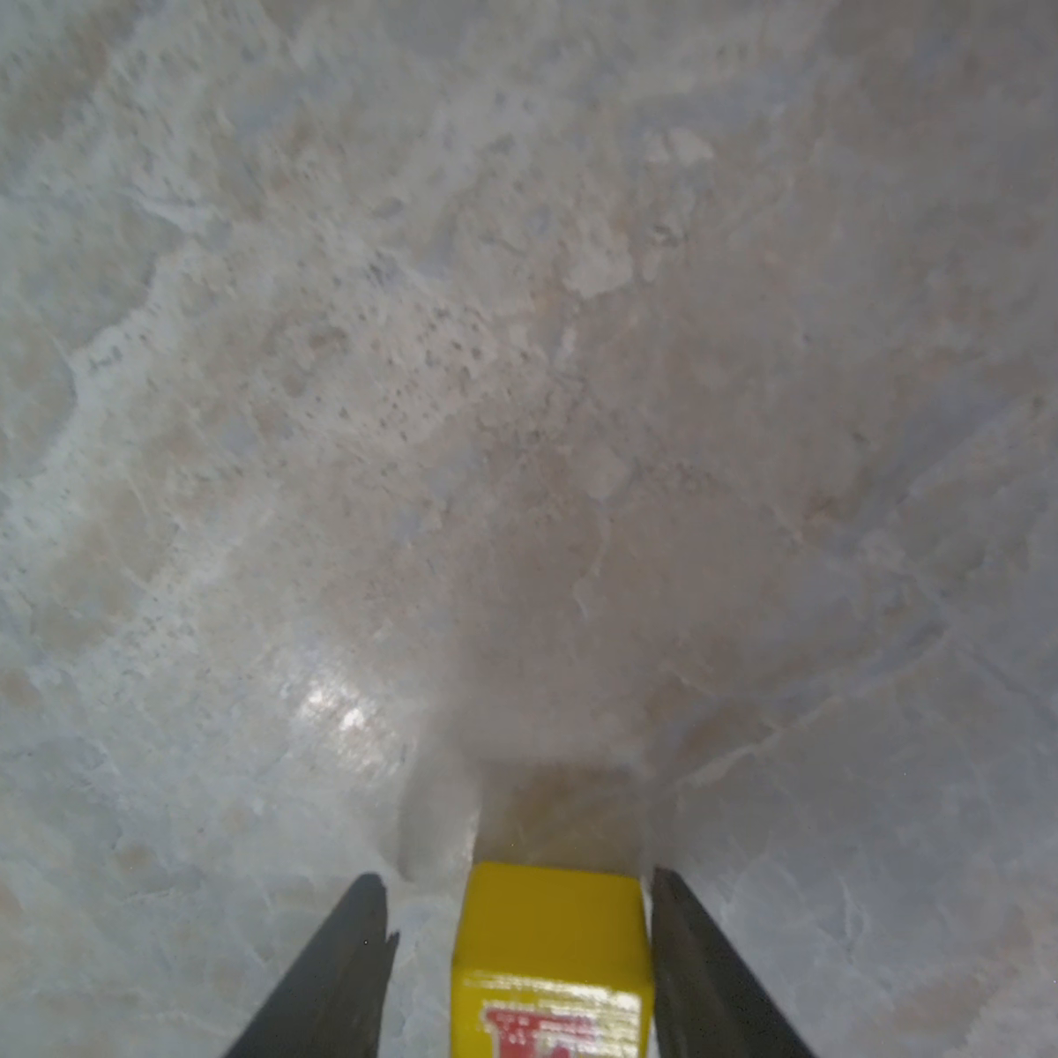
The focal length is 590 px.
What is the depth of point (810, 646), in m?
0.09
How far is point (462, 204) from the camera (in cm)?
7.7
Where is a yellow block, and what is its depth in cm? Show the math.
Location: (549, 953)
Edges: (453, 960), (650, 960)
Size in the image = 650 - 453 = 197 px
Physical size: about 2.8 cm
Depth = focal length * physical size / size in the image = 590 * 2.8 / 197 = 8.4 cm
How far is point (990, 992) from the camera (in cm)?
9.7
